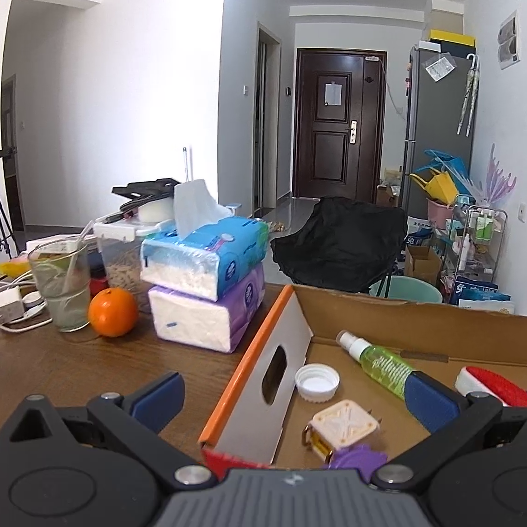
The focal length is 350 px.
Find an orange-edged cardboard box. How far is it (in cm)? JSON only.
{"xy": [246, 374], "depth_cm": 24.3}
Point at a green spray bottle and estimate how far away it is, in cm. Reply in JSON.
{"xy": [377, 363], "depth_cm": 32.6}
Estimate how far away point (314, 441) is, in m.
0.252
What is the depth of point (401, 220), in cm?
149.7
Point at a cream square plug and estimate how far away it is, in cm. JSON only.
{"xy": [344, 425], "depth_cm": 24.5}
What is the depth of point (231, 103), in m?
2.542
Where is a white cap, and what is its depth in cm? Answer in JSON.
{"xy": [316, 383], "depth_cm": 31.8}
